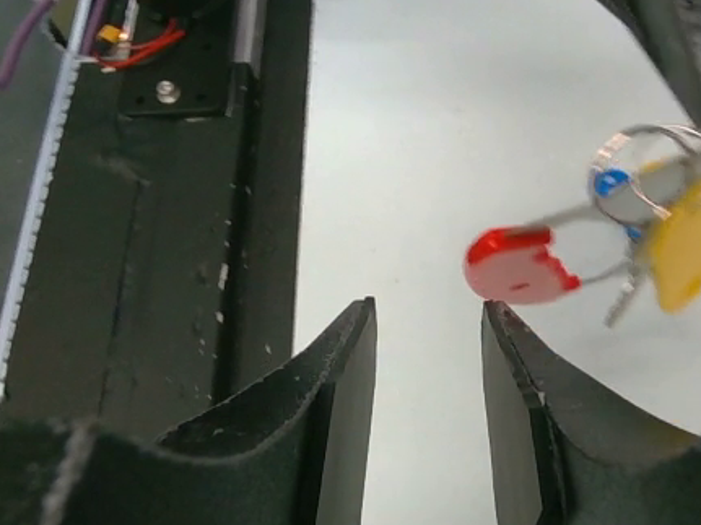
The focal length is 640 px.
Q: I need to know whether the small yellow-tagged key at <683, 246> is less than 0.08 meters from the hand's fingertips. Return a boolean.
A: true
